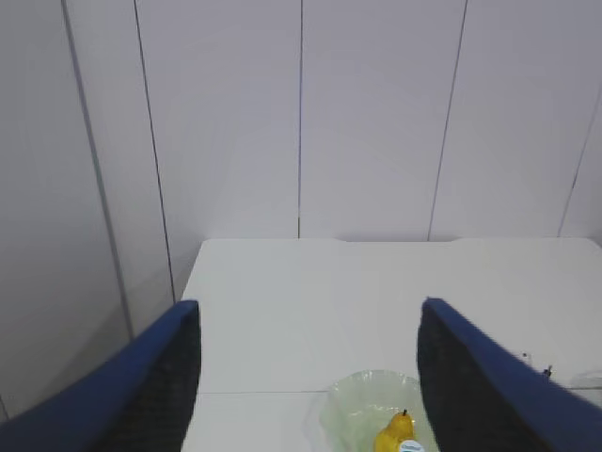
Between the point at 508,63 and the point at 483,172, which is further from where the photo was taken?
the point at 483,172

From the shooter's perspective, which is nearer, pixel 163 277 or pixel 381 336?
pixel 381 336

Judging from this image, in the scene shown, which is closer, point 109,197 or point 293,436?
point 293,436

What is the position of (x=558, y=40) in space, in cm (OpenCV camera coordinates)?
(63.4, -41.9, 115.2)

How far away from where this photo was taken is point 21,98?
0.987 m

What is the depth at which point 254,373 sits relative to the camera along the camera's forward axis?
92.3 centimetres

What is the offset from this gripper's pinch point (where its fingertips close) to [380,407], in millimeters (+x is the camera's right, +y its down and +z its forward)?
(140, 321, 718)

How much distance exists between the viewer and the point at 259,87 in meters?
1.197

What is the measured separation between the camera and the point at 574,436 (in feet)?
0.208

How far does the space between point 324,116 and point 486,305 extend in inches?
24.59

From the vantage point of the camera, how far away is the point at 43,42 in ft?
3.412

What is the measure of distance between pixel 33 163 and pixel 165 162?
1.112 feet

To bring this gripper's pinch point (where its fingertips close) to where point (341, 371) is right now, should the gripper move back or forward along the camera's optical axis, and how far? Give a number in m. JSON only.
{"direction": "forward", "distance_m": 0.808}

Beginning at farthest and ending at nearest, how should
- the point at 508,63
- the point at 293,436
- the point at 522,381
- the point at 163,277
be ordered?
the point at 163,277 → the point at 508,63 → the point at 293,436 → the point at 522,381

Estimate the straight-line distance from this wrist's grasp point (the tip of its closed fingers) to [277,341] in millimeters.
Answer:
923

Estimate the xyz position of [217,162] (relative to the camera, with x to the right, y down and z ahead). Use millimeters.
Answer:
(-234, -136, 1298)

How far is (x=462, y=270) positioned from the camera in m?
1.261

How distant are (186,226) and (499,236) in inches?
37.39

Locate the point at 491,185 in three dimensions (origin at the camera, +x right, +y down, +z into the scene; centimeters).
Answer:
(54.9, -7.5, 134.3)

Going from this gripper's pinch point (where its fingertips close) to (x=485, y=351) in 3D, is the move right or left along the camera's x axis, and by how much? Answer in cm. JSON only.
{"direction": "right", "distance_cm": 3.3}

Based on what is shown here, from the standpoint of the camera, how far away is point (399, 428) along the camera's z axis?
2.350 feet

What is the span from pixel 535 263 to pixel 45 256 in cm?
127.2

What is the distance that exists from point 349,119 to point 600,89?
0.651 meters

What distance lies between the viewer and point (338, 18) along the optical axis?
1121mm

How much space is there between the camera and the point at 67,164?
1156mm

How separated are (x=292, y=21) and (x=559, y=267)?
96.0 cm

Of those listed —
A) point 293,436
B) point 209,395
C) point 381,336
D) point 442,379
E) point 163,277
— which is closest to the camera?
point 442,379
